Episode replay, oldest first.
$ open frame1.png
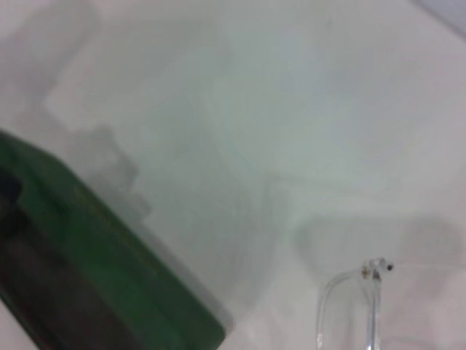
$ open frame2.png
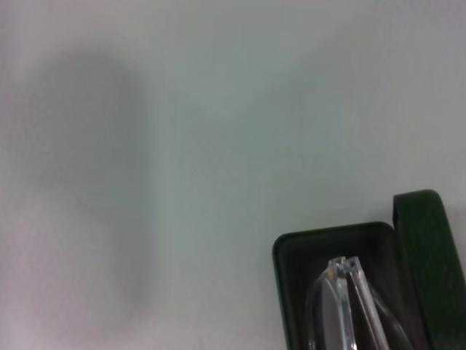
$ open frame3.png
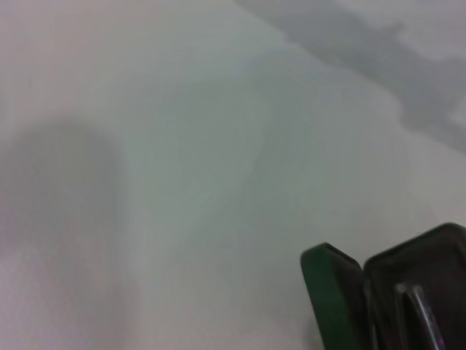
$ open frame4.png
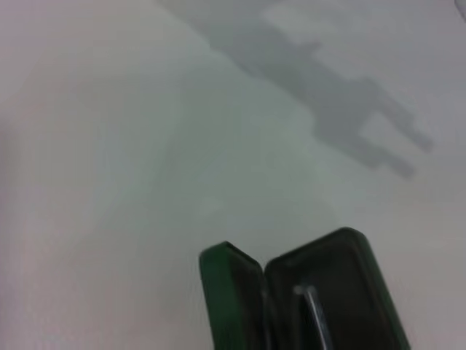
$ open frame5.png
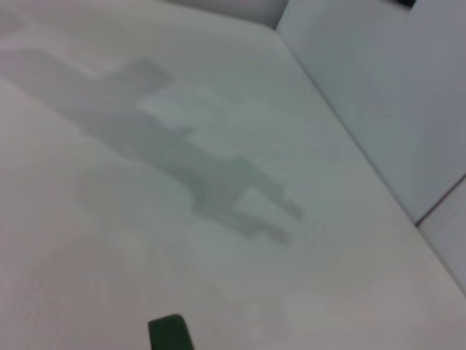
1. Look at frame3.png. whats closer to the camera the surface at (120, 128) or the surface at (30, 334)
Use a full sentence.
Of the surface at (120, 128) and the surface at (30, 334), nearest the camera position is the surface at (30, 334).
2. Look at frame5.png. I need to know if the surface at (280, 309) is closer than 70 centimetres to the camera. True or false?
true
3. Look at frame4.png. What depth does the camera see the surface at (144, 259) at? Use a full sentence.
Relative to the camera, the surface at (144, 259) sits at a depth of 26.8 centimetres.
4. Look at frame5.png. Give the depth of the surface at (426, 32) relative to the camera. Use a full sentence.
The depth at the surface at (426, 32) is 49.4 centimetres.
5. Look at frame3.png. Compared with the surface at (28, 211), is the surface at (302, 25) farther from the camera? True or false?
true
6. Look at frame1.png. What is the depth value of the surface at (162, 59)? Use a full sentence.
From the lens, the surface at (162, 59) is about 35.7 centimetres away.
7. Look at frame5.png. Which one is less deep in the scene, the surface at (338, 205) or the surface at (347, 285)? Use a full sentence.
Of the surface at (338, 205) and the surface at (347, 285), nearest the camera position is the surface at (347, 285).
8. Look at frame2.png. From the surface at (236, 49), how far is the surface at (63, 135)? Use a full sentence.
A straight line from the surface at (236, 49) to the surface at (63, 135) would be 12.2 centimetres long.
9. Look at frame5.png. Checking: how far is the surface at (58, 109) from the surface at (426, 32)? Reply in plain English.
Straight-line distance, the surface at (58, 109) to the surface at (426, 32): 39.6 centimetres.
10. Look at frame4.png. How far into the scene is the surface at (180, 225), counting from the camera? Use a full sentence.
Along the camera's viewing axis, the surface at (180, 225) is 28.7 centimetres out.
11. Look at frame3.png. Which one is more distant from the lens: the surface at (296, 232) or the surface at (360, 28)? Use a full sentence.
Of the two, the surface at (296, 232) and the surface at (360, 28), the farther is the surface at (360, 28).
